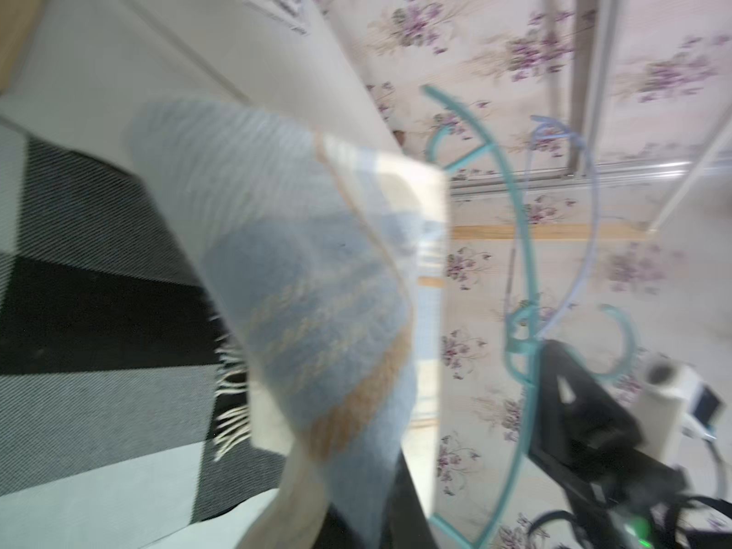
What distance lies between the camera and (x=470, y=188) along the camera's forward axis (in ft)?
2.786

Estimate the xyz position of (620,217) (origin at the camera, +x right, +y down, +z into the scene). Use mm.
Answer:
(576, -122, 676)

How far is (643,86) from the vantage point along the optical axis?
51.6cm

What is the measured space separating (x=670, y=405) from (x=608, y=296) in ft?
1.690

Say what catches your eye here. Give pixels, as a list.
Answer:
- scarf (304,285)

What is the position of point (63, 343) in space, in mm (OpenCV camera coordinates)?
(-218, 46, 230)

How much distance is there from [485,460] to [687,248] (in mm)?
595

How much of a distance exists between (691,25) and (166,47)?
0.681m

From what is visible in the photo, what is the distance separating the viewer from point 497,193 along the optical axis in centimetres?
82.1

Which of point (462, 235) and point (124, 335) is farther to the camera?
point (462, 235)

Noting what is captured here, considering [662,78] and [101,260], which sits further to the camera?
[662,78]

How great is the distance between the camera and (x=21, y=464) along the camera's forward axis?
21.5 centimetres

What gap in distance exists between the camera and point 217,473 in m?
0.339

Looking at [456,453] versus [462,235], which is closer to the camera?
[462,235]

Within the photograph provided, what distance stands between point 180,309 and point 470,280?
2.234 ft

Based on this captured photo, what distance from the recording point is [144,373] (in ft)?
0.905

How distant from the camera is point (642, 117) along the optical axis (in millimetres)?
569

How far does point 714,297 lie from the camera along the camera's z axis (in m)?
0.575
